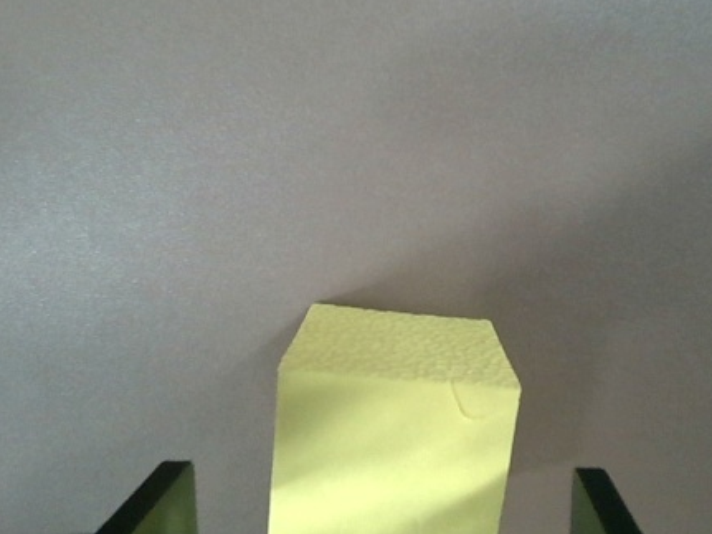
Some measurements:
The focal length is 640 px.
**What's the as-the-crow-flies distance from the surface at x=491, y=197 to the surface at x=299, y=217?
A) 62 mm B) 413 mm C) 219 mm D) 116 mm**
A

**Tell me the distance between the camera and the surface at x=293, y=28.
A) 816 mm B) 196 mm C) 1663 mm D) 400 mm**
B

**Depth estimate for the surface at x=491, y=197, please.
A) 202 mm B) 140 mm C) 97 mm D) 67 mm**
A

**What's the camera depth reading for the surface at x=362, y=138?
A) 51 mm B) 201 mm C) 101 mm D) 402 mm**
B

